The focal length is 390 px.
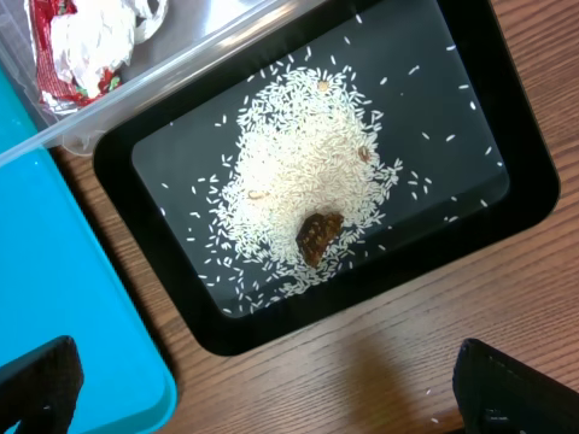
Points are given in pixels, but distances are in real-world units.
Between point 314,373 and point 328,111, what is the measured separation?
0.22 m

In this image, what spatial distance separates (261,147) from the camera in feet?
0.96

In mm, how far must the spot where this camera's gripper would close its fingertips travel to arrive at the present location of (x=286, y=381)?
272

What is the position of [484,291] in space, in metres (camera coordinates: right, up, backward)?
(0.154, -0.059, -0.319)

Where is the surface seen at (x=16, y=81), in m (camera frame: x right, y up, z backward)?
(-0.205, 0.102, -0.279)

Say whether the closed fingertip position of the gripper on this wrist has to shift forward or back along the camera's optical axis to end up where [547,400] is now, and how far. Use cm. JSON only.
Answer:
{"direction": "back", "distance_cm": 2.7}

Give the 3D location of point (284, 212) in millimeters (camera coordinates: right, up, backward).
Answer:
(-5, 3, -302)

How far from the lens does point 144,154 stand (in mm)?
297

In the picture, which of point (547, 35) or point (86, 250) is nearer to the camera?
point (547, 35)

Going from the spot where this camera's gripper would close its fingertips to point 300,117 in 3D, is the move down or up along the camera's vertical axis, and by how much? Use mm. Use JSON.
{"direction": "up", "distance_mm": 107}

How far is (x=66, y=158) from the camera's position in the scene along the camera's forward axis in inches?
11.91

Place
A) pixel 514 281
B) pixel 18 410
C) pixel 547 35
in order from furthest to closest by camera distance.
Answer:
pixel 514 281 → pixel 547 35 → pixel 18 410

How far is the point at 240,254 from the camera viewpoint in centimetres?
31.5

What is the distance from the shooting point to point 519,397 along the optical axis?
0.07 m

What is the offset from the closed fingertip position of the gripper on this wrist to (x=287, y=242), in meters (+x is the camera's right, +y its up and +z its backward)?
(0.004, 0.014, -0.216)

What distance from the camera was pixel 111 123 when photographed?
0.25 metres

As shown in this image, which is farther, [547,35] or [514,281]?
[514,281]

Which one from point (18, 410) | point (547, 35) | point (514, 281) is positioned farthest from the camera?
point (514, 281)

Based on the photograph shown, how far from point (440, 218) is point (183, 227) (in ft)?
0.66

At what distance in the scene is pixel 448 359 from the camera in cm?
33.3

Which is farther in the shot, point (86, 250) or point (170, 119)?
point (86, 250)

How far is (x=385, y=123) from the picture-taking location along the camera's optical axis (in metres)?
0.29

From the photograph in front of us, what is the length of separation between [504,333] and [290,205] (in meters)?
0.20

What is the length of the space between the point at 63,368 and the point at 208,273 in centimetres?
23.6

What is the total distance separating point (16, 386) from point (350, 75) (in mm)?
266

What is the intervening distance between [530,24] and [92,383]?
0.45 m

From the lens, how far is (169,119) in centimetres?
28.9
